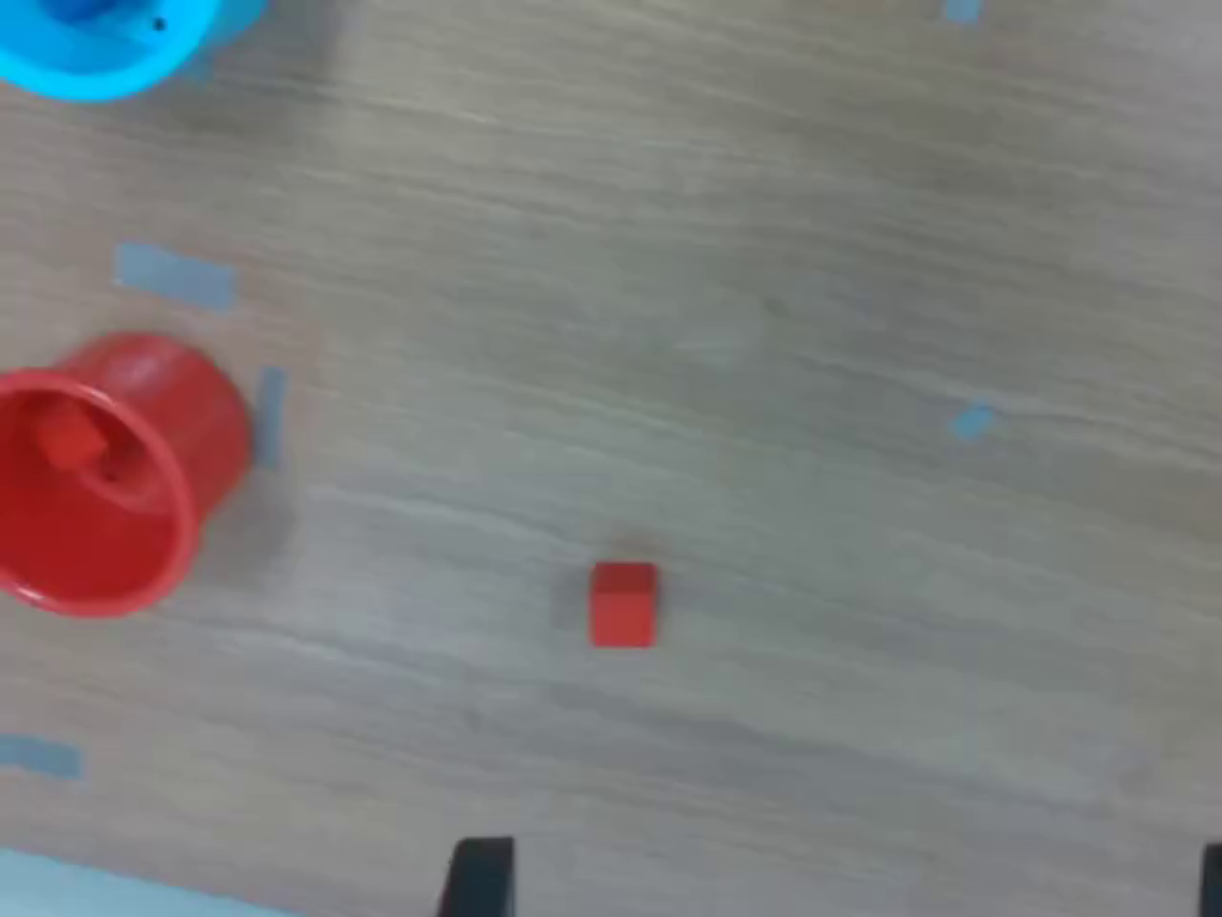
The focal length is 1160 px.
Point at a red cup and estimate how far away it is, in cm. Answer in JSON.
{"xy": [100, 507], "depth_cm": 47.0}
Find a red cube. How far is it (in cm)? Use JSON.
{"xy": [621, 583], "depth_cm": 46.6}
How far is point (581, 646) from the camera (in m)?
0.50
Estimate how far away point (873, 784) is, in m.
0.52
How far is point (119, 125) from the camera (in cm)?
42.3
